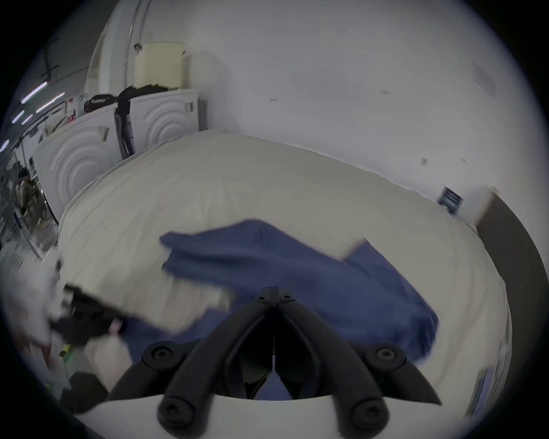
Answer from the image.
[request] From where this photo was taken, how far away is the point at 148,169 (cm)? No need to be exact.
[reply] 49 centimeters
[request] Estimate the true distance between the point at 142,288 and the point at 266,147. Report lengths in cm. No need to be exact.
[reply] 76 centimeters
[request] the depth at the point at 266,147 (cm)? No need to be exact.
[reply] 76 centimeters
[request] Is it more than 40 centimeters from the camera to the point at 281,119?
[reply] Yes
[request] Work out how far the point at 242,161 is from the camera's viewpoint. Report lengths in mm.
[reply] 570 millimeters
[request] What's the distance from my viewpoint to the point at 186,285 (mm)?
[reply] 215 millimeters
